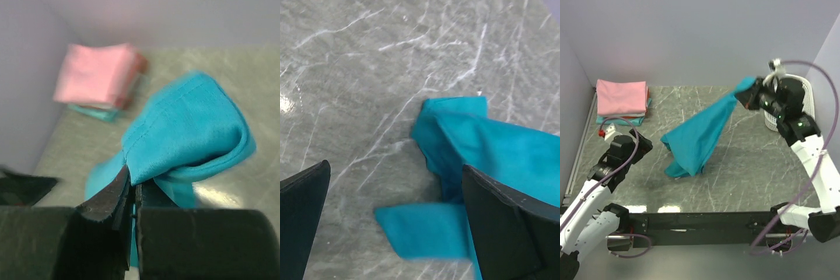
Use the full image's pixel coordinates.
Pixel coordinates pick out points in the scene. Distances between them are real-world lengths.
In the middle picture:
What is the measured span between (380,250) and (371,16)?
309 mm

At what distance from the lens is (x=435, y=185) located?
35.5 cm

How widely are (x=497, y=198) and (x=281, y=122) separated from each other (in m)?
0.232

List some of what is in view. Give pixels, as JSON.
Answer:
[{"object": "shirt", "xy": [492, 151]}]

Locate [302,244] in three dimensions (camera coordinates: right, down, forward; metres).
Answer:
(-0.058, 0.051, 0.107)

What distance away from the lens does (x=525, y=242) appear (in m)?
0.072

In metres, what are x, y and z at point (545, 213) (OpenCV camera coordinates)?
(0.040, 0.023, 0.075)

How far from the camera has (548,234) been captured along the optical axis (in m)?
0.061

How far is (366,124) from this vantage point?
28.9 cm

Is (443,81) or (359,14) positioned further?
(443,81)

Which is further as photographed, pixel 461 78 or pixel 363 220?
pixel 461 78

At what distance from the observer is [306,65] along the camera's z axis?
24.7 cm

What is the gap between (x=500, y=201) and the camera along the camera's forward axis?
9.0 cm

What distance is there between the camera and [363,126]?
0.941 ft

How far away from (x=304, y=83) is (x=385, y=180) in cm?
15.7

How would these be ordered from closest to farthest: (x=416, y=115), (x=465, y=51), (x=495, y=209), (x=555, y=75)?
1. (x=495, y=209)
2. (x=416, y=115)
3. (x=465, y=51)
4. (x=555, y=75)

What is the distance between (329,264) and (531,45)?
54.6 centimetres

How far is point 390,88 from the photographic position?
308mm
